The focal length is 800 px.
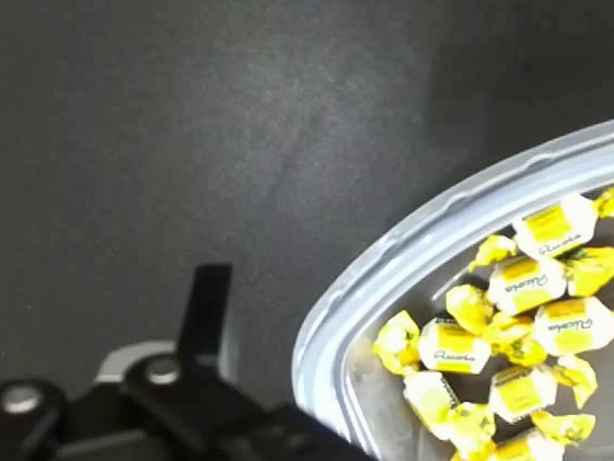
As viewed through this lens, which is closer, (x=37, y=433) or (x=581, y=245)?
(x=37, y=433)

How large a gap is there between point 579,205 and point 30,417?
193 mm

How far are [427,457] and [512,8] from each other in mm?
153

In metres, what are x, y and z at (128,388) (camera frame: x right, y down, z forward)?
(-0.025, 0.022, 0.112)

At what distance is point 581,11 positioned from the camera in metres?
0.25

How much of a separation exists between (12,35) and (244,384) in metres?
0.16

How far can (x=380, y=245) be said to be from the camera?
0.27 m

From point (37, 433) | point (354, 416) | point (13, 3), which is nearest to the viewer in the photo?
point (37, 433)

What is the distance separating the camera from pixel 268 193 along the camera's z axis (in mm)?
290

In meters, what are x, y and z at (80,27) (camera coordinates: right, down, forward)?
(-0.083, -0.075, 0.295)

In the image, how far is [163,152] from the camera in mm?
298

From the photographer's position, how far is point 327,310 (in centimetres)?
25.7

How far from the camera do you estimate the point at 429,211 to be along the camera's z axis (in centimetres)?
26.8

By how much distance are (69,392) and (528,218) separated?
7.92 inches

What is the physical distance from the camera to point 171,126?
29.4 cm

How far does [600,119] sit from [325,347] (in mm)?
114

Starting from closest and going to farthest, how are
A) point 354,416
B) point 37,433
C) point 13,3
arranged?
point 37,433, point 354,416, point 13,3

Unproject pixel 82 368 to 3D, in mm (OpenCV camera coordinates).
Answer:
(-92, 57, 332)

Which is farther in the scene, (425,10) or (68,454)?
(425,10)

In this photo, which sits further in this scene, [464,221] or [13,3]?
[13,3]

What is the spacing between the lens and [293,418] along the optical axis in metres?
0.10

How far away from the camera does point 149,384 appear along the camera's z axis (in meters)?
0.11

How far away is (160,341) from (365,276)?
0.330 feet
